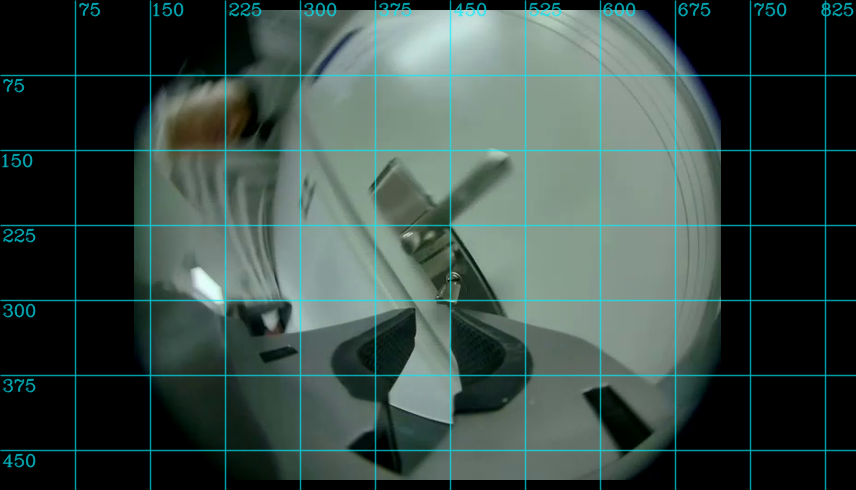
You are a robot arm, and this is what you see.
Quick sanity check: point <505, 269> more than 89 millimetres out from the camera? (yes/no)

yes

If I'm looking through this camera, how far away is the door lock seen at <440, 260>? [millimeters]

roughly 206 millimetres

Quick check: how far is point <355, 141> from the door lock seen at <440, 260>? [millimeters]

roughly 296 millimetres

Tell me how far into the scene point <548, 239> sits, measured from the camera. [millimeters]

roughly 153 millimetres

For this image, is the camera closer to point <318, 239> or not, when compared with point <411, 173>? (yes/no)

no

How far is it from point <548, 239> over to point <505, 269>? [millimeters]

roughly 72 millimetres

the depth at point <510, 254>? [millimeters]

roughly 176 millimetres

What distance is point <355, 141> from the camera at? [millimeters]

roughly 235 millimetres

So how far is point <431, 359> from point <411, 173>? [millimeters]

roughly 455 millimetres

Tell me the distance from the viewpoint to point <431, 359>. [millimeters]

roughly 322 millimetres

